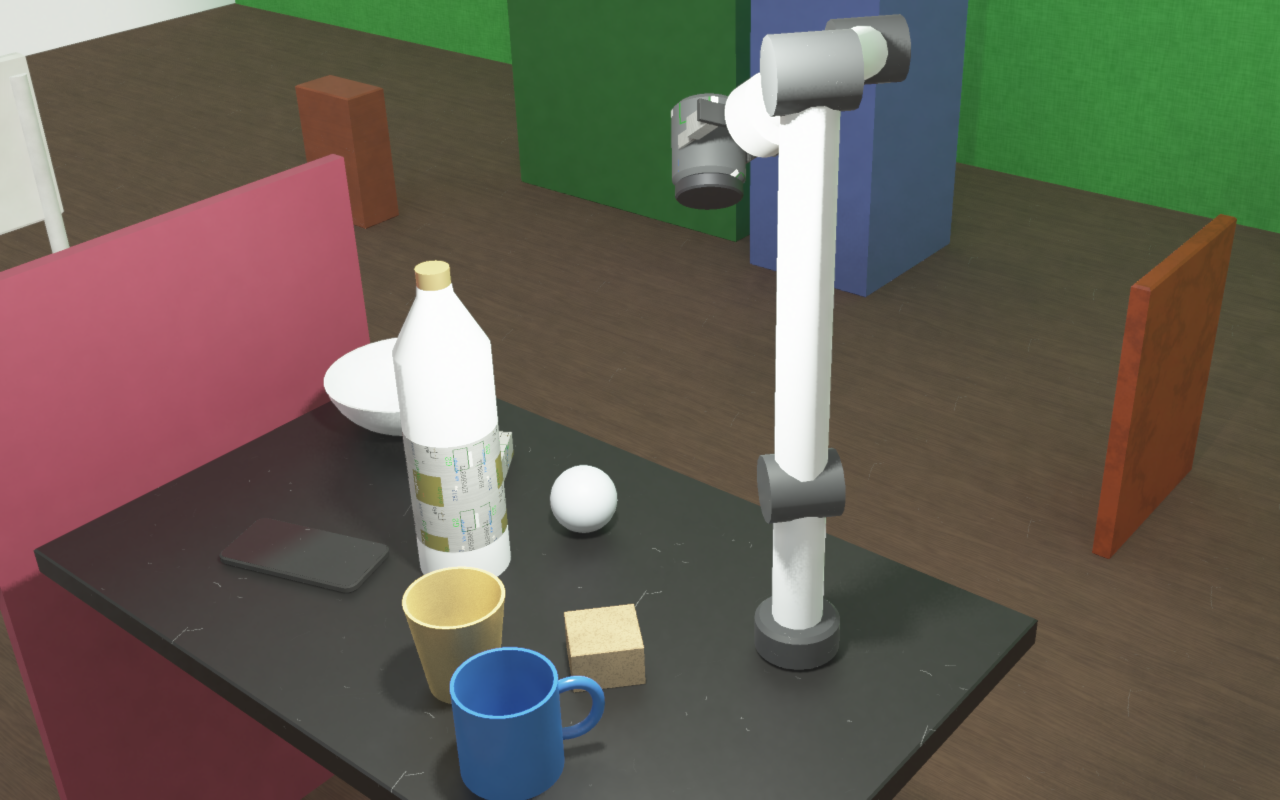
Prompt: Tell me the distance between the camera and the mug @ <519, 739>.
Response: 1.08 m

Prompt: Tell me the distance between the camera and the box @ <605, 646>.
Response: 1.20 m

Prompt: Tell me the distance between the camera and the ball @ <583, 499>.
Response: 1.38 m

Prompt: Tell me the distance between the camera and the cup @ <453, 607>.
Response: 1.24 m

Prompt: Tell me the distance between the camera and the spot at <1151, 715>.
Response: 2.06 m

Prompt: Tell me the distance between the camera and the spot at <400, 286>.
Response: 3.47 m

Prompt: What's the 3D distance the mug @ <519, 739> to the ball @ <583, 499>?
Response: 0.35 m

